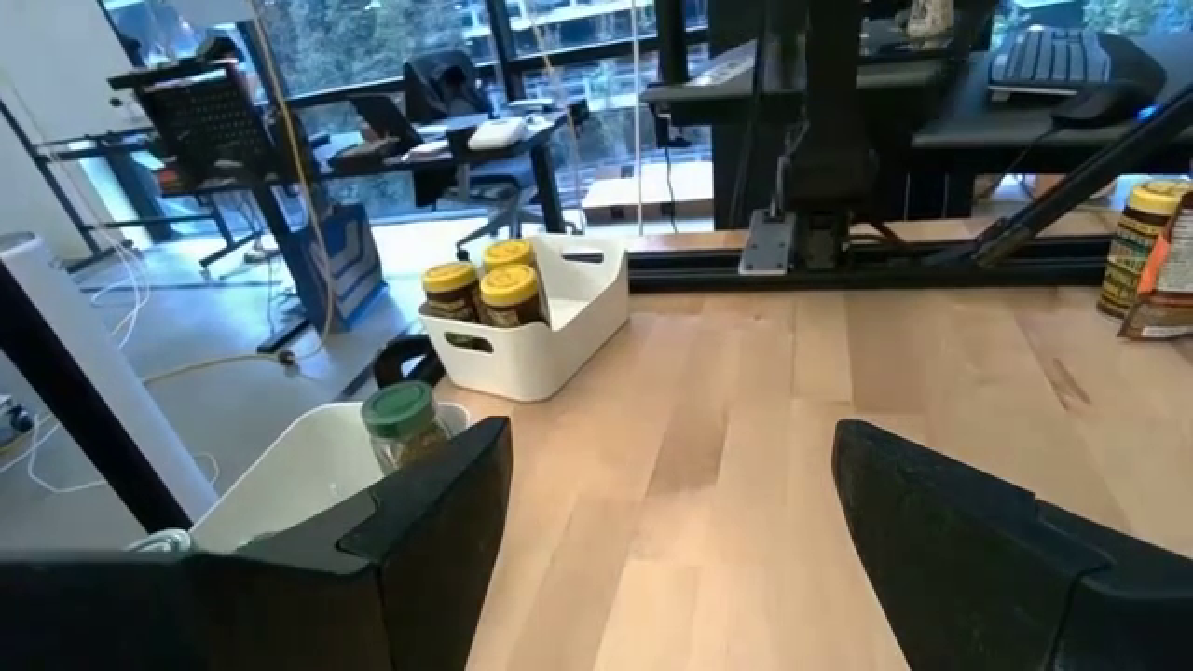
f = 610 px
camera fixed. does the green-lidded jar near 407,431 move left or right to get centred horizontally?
Right
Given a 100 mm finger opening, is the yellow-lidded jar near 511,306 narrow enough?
Yes
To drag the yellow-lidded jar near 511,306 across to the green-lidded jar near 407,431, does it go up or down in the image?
Down
